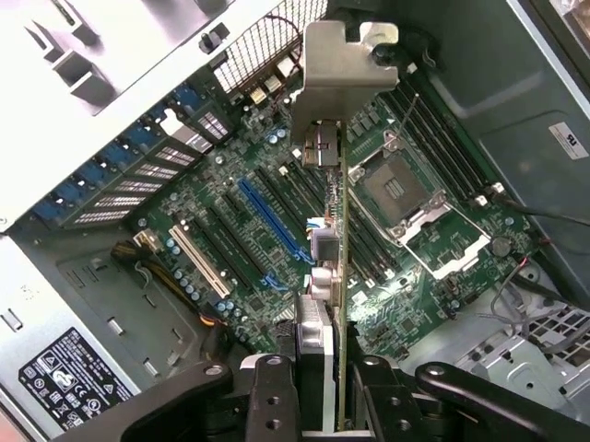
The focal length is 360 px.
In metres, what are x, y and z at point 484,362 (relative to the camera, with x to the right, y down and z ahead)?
(0.161, 0.116, 0.303)

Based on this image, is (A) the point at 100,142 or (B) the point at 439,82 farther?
(B) the point at 439,82

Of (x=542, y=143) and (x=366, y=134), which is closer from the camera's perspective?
(x=542, y=143)

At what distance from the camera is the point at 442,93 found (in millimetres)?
355

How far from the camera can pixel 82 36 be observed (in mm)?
351

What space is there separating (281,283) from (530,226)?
25.9 cm

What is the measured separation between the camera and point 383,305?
1.214 feet

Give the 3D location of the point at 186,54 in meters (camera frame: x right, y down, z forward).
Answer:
(-0.062, -0.099, 0.209)

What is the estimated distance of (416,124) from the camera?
1.172ft

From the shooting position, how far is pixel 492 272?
0.370m

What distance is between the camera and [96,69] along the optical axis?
0.358 meters

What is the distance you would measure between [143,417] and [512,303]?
0.412 meters

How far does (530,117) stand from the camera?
10.69 inches

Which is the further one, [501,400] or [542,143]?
[542,143]

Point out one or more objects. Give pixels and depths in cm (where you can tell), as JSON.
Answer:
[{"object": "empty CPU socket", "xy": [396, 188], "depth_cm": 36.1}, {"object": "gpu", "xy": [337, 268]}, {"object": "large green motherboard", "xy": [231, 198], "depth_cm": 35.7}]

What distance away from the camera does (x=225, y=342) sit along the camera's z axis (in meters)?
0.329

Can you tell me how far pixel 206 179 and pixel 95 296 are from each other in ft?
0.503

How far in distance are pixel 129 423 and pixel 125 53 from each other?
387mm
